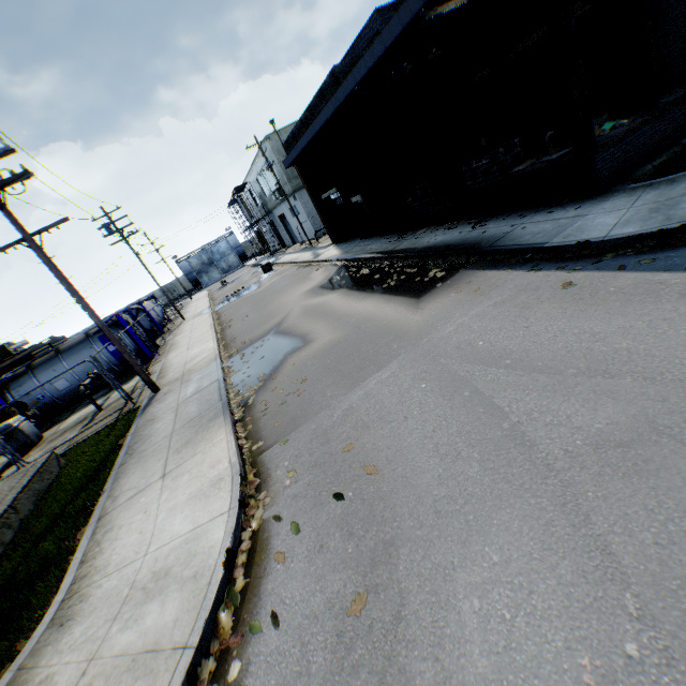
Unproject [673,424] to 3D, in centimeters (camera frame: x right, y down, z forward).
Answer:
(306, 76, 317)

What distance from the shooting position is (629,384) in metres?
3.76

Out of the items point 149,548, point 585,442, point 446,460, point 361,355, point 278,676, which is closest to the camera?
point 278,676

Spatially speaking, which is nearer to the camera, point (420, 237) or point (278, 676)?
point (278, 676)

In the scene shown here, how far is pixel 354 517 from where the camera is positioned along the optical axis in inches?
156

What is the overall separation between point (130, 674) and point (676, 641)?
14.9ft

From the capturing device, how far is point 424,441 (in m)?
4.46

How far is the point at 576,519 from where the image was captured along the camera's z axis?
2889 mm

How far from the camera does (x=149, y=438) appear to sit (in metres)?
8.69

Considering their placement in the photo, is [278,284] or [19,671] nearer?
[19,671]

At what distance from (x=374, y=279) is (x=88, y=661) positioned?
36.5ft

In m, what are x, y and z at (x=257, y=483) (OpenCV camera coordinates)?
(-1.33, 2.20, 5.35)

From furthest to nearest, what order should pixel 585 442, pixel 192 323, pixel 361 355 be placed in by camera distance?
pixel 192 323, pixel 361 355, pixel 585 442

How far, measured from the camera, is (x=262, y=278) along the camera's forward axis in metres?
30.4

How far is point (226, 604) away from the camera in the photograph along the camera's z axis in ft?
12.2

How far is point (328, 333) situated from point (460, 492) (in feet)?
21.7

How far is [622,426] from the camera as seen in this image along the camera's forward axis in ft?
11.1

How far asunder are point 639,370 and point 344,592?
13.0ft

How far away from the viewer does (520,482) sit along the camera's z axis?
3.38 m

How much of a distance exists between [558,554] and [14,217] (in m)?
14.4

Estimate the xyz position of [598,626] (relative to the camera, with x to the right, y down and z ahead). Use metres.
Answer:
(1.71, 1.89, 2.29)

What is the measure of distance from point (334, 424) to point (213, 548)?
7.84 ft

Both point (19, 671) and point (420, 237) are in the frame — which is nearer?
point (19, 671)
